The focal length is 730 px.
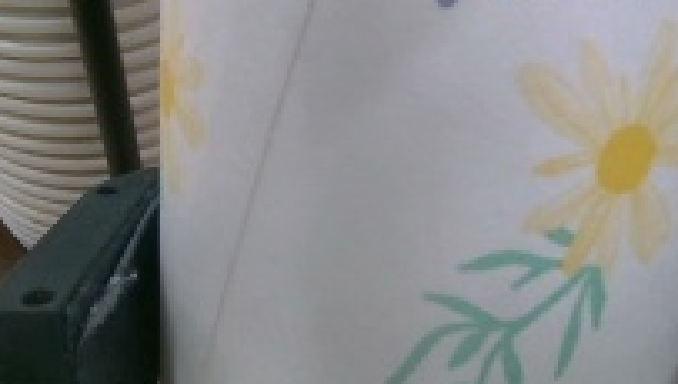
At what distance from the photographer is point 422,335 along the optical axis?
0.055 metres

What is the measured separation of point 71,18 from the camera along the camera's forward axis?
127 millimetres

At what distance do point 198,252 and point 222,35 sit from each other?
19 millimetres

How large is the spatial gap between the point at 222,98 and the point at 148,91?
9.7 cm

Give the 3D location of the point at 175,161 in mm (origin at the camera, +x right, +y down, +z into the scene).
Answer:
(-14, -3, 64)

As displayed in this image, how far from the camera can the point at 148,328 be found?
7.4 centimetres

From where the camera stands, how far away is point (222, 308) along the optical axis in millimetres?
62

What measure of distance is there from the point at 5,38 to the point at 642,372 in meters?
0.118

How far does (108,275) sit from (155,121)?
90 millimetres

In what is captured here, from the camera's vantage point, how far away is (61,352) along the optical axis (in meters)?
0.061

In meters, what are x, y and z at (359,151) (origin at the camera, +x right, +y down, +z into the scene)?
(0.001, -0.003, 0.052)

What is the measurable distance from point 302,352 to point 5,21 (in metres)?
0.098

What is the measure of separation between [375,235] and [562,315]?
1.6 centimetres

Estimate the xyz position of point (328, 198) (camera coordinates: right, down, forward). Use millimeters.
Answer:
(-1, 0, 53)

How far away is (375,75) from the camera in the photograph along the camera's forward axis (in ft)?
0.163

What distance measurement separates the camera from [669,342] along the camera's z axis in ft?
0.205

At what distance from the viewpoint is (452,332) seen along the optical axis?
55 millimetres

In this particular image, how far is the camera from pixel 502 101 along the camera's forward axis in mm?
49
